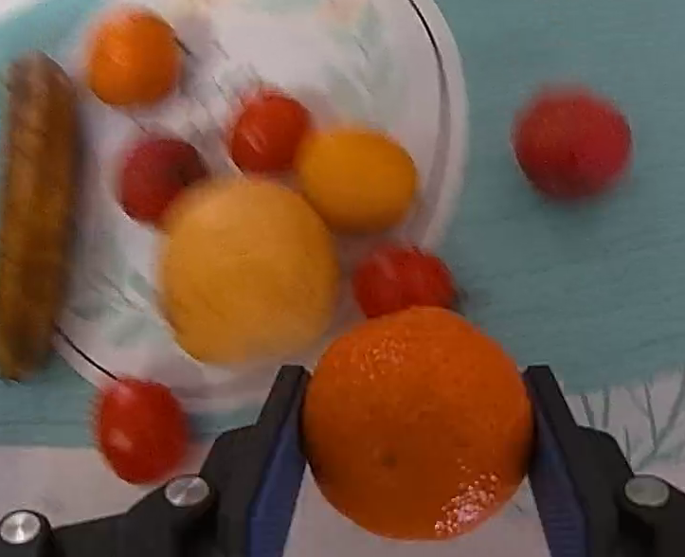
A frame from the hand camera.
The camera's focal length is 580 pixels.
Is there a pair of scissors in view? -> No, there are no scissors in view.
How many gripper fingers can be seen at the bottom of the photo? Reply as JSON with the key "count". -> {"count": 2}
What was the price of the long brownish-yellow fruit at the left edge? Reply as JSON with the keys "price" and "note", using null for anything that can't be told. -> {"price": null, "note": "The price can't be told from the photo."}
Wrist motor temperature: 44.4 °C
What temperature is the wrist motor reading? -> The wrist motor reads 44.4 °C.
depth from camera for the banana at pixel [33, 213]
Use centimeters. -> About 19.9 cm.
